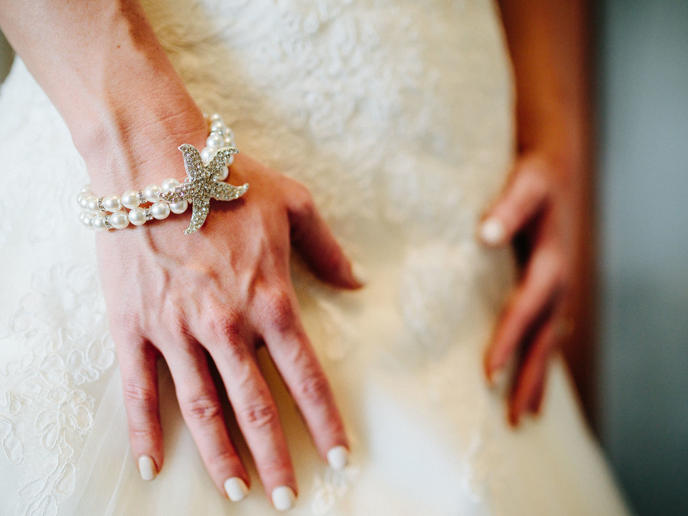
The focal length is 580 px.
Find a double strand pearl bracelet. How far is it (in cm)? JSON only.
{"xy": [171, 189], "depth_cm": 21.4}
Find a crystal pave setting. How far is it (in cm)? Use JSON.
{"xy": [204, 184], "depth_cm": 21.8}
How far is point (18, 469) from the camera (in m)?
0.206
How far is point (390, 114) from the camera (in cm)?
28.8
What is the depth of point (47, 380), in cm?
21.6
